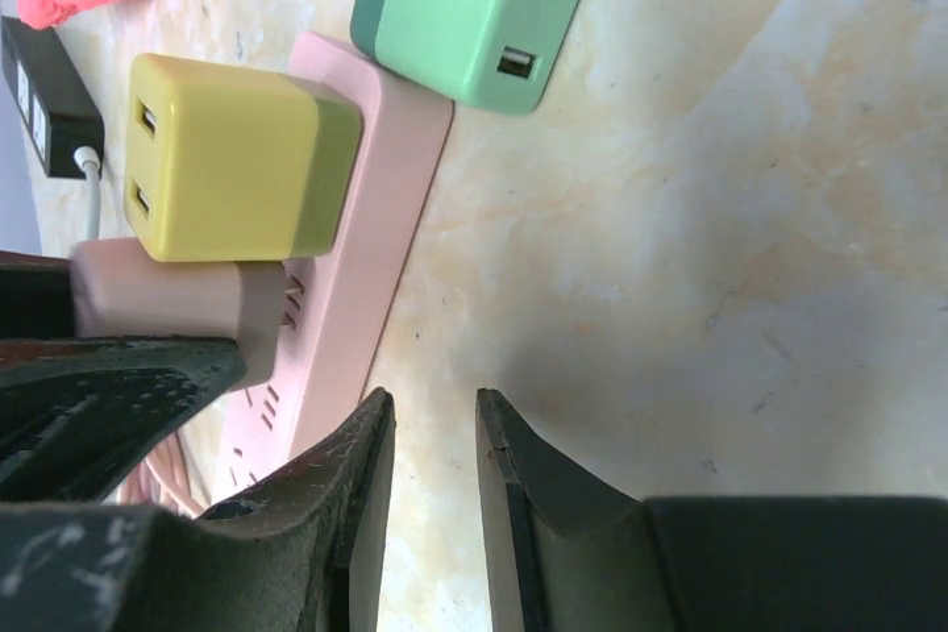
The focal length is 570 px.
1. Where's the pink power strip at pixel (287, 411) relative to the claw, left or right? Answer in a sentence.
The side of the gripper that the pink power strip at pixel (287, 411) is on is the left.
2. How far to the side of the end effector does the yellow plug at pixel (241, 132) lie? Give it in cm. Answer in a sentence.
Centering the tool tip on the yellow plug at pixel (241, 132) calls for a sideways translation of 3.9 centimetres left.
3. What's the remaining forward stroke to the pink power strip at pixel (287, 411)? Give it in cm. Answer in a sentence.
The axial distance from the jaws to the pink power strip at pixel (287, 411) is 1.5 centimetres.
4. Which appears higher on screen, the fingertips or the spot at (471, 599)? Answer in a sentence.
The fingertips are higher in the image.
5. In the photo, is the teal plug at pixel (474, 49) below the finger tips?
No.
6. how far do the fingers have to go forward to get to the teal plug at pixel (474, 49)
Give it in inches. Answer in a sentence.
The axial distance from the jaws to the teal plug at pixel (474, 49) is 1.3 inches.
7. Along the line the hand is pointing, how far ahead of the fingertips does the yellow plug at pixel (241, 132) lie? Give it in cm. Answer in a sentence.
The approach depth from the fingertips to the yellow plug at pixel (241, 132) is about 2.3 centimetres.
